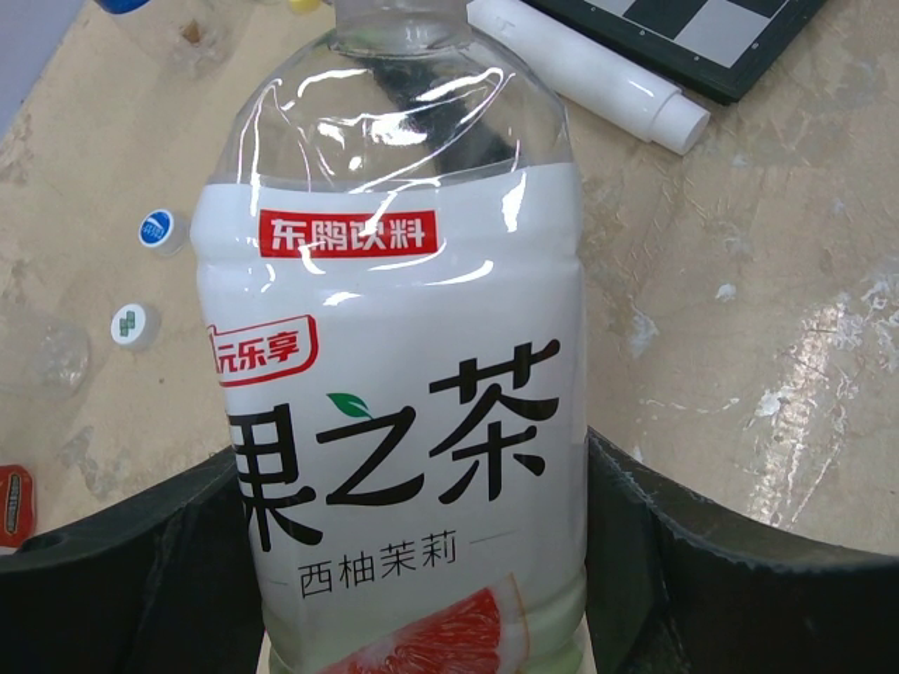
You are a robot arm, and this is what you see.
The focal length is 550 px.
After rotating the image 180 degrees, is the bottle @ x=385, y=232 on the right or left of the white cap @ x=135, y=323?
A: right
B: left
B
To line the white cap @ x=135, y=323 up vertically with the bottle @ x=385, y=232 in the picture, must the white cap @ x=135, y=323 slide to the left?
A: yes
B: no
B
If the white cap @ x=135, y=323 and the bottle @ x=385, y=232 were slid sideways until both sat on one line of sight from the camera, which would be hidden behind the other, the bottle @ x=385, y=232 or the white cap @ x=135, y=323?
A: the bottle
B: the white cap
B
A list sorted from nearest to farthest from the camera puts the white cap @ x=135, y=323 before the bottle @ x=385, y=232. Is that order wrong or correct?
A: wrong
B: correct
A
